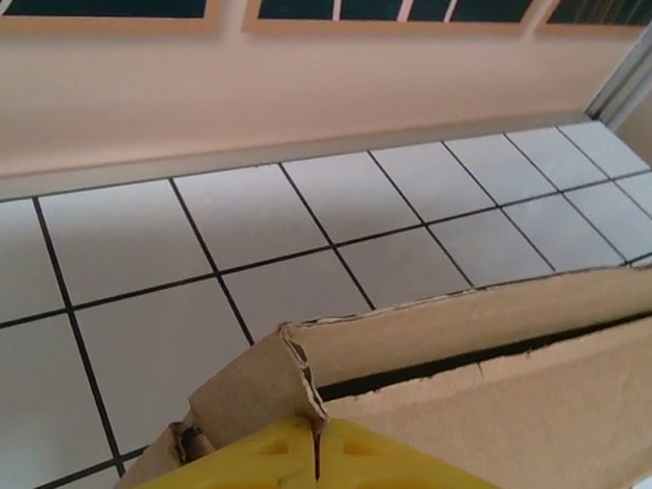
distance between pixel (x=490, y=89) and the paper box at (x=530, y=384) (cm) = 52.8
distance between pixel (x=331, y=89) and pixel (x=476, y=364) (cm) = 38.6
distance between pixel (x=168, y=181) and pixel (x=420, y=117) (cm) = 30.3
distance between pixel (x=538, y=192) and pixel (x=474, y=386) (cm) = 47.1
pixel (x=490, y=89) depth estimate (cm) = 63.8
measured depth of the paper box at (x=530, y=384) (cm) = 17.5
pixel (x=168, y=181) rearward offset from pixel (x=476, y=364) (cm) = 26.4
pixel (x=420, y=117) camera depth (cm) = 60.8
